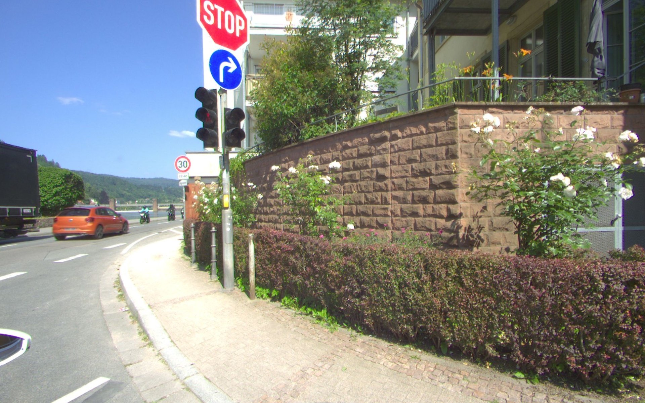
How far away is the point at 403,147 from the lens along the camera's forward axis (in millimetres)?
4666

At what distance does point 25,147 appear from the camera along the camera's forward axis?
14401mm

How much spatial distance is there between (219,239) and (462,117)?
4392mm

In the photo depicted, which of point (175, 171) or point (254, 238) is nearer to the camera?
point (254, 238)

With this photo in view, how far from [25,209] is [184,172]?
8.27 metres

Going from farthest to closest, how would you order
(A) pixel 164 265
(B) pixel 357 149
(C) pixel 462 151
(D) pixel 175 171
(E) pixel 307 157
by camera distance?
(D) pixel 175 171 → (A) pixel 164 265 → (E) pixel 307 157 → (B) pixel 357 149 → (C) pixel 462 151

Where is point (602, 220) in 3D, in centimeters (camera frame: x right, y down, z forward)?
(241, 10, 285)

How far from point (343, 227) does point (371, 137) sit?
1.50m

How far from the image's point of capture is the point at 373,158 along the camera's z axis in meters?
5.10

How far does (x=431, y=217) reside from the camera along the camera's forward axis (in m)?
4.41

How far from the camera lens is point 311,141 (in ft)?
20.4

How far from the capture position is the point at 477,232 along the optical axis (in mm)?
4148

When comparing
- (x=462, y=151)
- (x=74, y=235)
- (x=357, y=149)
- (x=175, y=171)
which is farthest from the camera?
(x=74, y=235)

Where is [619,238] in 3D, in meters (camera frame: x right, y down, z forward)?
(3.90, 0.39, 4.34)

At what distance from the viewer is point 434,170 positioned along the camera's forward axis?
4378 millimetres

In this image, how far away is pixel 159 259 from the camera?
8.40 m

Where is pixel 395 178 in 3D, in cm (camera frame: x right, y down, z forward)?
(106, -41, 482)

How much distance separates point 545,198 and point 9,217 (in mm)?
18836

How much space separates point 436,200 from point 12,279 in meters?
8.31

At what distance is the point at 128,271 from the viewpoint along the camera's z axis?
687cm

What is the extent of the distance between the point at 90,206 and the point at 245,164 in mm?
9978

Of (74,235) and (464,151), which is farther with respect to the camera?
(74,235)
